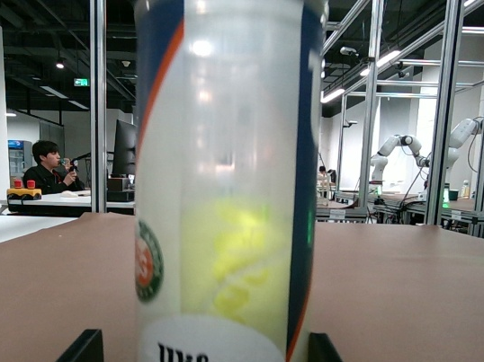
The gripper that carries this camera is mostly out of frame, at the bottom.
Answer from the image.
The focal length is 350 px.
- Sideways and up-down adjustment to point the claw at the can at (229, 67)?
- 1.1 centimetres right and 11.2 centimetres up.
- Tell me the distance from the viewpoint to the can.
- About 10.3 centimetres.
